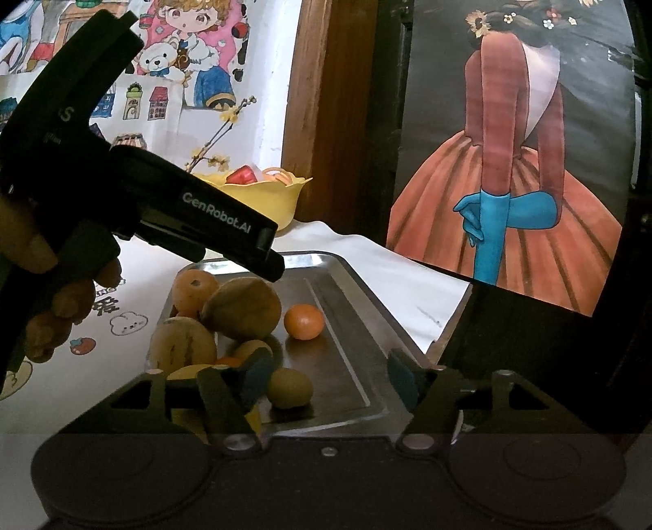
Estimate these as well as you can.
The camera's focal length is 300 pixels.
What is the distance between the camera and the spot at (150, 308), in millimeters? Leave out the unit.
274
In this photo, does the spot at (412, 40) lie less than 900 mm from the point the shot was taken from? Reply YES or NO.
YES
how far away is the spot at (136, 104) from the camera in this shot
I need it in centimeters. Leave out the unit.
36.0
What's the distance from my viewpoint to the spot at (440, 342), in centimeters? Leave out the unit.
28.5
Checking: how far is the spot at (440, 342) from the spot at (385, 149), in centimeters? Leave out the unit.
58.0
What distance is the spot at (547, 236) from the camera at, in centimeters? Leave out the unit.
57.0
